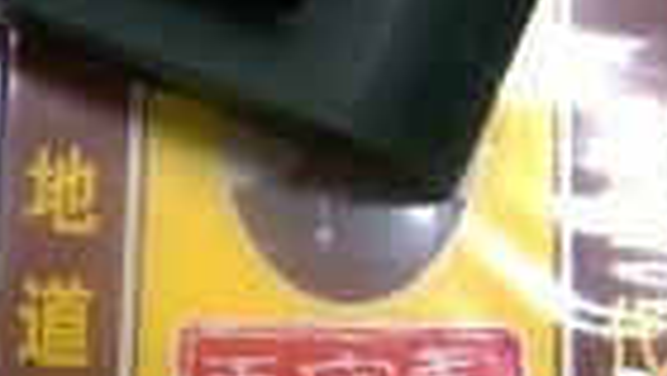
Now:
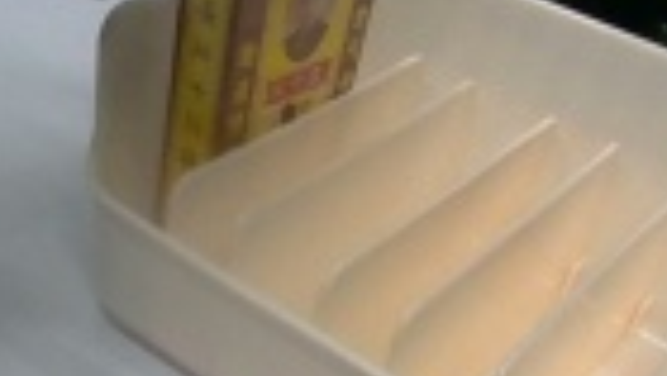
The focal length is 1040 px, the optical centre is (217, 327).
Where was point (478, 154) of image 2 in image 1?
hidden
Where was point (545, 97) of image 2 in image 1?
hidden
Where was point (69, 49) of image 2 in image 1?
hidden
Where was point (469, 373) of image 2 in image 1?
out of view
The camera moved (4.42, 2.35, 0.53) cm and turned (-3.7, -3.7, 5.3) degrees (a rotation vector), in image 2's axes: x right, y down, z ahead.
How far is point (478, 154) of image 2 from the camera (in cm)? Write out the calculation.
Same point in image 1: hidden, so can't triangulate
Depth by eye ≈ 34.7 cm
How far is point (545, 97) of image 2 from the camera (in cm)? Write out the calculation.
Same point in image 1: hidden, so can't triangulate
Depth by eye ≈ 33.1 cm
